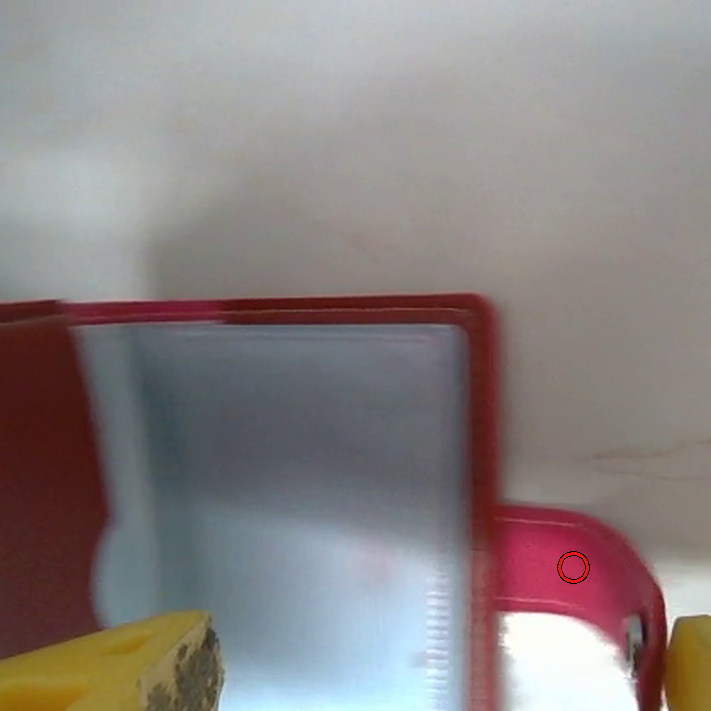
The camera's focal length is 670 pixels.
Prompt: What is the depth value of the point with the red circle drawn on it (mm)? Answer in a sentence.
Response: The depth is 130 millimetres.

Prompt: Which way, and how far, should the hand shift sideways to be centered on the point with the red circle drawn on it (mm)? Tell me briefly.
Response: 26 millimetres right or so.

